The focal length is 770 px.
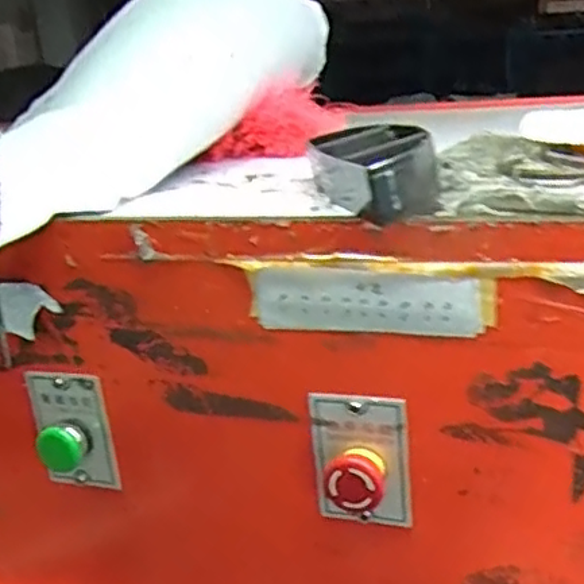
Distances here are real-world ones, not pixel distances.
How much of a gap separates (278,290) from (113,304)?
0.366 ft

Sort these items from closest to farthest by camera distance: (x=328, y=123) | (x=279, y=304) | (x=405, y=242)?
(x=405, y=242), (x=279, y=304), (x=328, y=123)

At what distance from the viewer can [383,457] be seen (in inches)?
18.45

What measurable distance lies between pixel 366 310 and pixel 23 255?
0.23 meters

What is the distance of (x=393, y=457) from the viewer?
1.528 ft

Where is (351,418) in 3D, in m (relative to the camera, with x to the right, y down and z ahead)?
(0.036, 0.078, 0.467)

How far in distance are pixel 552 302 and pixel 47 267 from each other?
320mm

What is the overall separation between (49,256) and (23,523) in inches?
14.74

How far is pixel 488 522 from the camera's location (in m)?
0.46

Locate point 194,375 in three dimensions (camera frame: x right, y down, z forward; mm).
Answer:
(-64, 55, 507)

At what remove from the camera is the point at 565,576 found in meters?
0.46

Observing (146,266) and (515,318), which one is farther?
(146,266)

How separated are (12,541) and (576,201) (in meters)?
0.65

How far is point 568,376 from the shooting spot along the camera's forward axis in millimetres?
414

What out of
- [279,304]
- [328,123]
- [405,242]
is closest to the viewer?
[405,242]

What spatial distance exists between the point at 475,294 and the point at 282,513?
1.197ft

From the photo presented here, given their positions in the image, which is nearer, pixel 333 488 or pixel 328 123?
pixel 333 488

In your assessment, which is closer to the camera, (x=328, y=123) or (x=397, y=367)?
(x=397, y=367)

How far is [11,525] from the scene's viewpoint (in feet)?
2.51

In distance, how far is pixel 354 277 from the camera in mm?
430

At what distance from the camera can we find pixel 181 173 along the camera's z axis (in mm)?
604

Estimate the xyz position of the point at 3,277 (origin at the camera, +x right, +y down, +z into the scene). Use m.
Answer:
(-0.189, -0.010, 0.509)

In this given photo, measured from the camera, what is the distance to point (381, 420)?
0.46m
